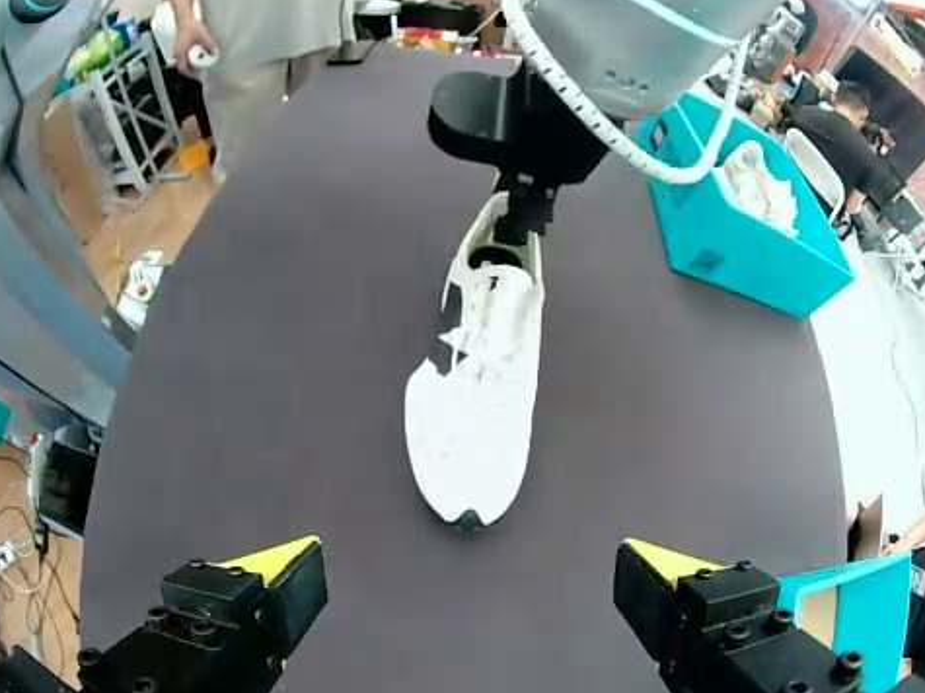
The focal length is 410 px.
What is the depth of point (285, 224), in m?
0.433
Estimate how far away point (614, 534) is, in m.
0.360
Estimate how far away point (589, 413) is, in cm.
40.1
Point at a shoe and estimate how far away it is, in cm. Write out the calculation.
Pixel: (472, 390)
Edge pixels: (430, 354), (536, 367)
Apparent size = √((536 - 430)² + (367 - 354)²) = 107 px
True size ≈ 8.9 cm
Distance from the camera = focal length · true size / apparent size = 410 · 8.9 / 107 = 34.1 cm
